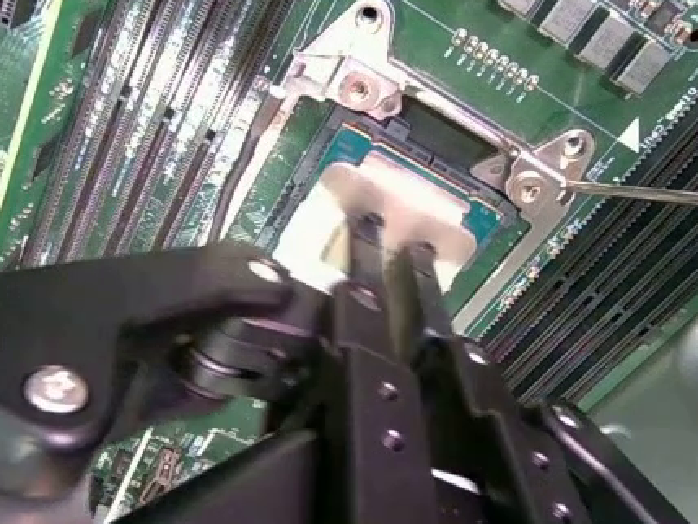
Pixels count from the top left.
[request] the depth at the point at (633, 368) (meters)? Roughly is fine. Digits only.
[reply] 0.19
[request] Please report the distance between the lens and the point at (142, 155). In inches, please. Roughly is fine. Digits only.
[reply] 6
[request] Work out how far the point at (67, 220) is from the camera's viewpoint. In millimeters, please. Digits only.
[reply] 160
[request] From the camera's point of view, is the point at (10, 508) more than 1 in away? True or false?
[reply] true
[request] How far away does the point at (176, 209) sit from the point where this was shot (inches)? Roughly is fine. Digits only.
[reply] 6
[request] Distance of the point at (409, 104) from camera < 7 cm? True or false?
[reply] false
